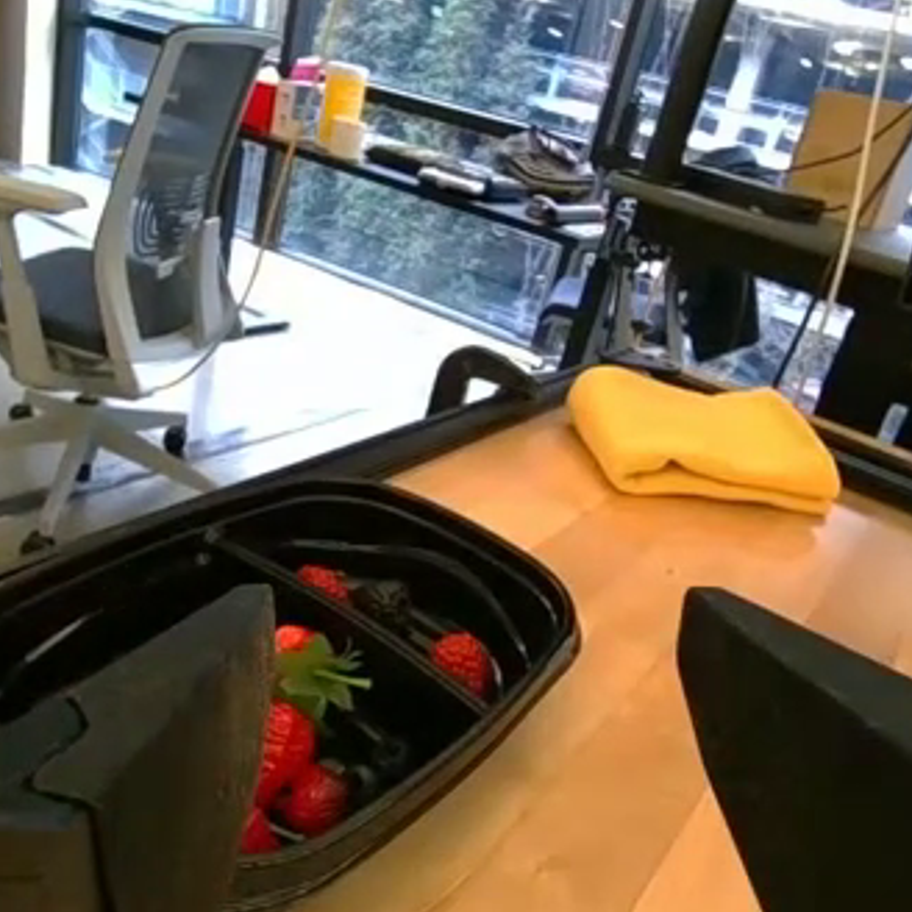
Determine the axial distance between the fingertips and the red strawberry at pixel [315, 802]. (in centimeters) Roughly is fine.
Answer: 13
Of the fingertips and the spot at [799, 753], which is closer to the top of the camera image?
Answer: the fingertips
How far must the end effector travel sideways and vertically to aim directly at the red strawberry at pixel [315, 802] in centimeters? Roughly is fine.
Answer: left 4 and down 13
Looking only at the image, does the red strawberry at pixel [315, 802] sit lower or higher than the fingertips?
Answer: lower
